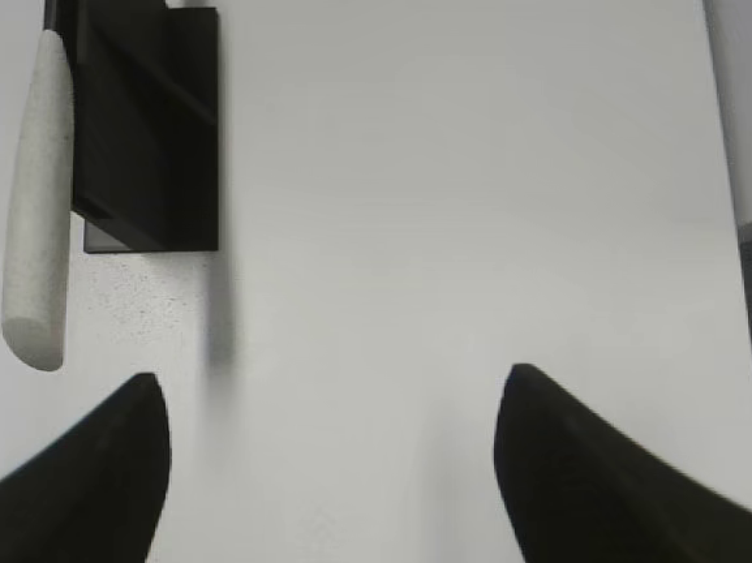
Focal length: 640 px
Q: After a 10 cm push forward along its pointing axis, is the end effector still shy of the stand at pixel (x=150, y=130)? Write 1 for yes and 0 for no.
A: 1
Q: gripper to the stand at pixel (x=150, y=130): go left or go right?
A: Left.
